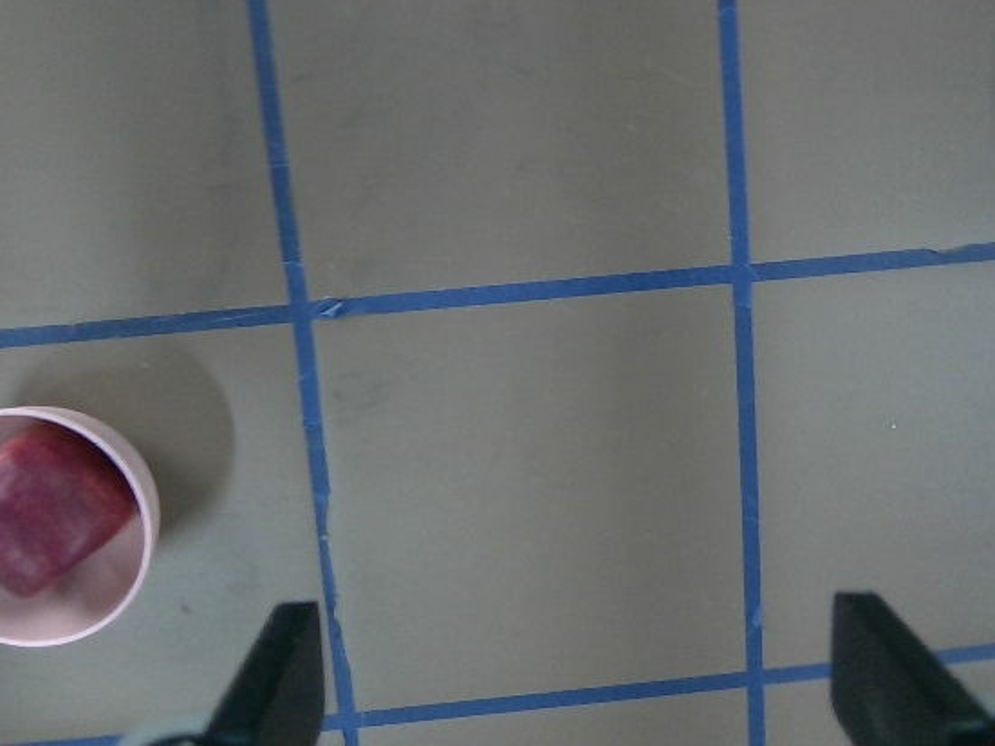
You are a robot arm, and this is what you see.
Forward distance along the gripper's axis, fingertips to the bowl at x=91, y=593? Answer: Approximately 24.6 centimetres.
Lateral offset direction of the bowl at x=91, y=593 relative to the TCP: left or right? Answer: Confirmed: left.
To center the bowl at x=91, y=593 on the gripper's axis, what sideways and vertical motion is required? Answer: Shift 22.3 centimetres left and 10.8 centimetres down.
